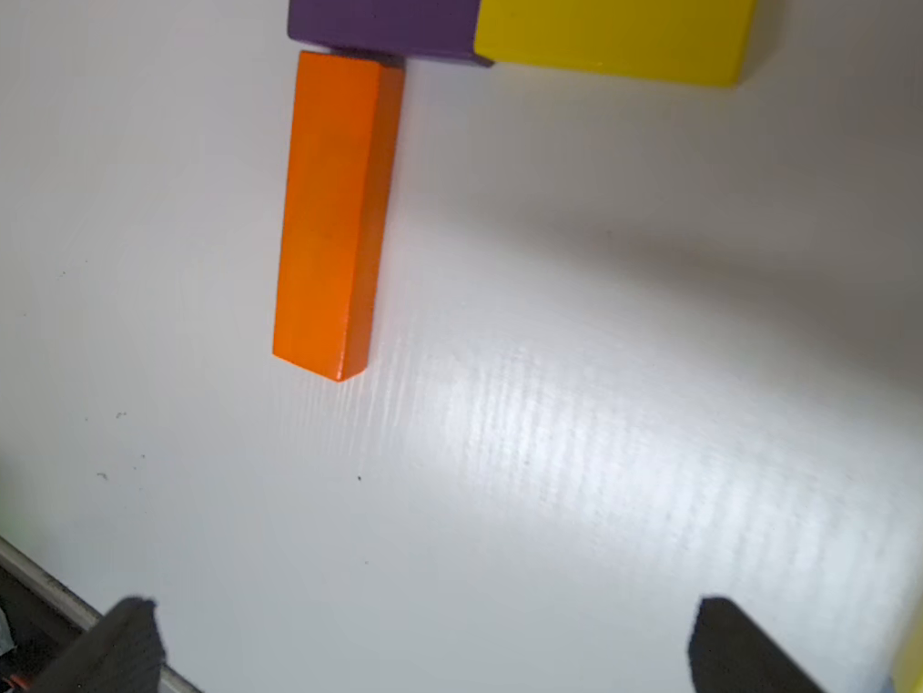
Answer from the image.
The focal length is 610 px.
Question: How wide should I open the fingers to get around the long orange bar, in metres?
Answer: I'd estimate 0.031 metres.

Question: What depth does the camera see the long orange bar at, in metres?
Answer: It's roughly 0.172 metres from the lens.

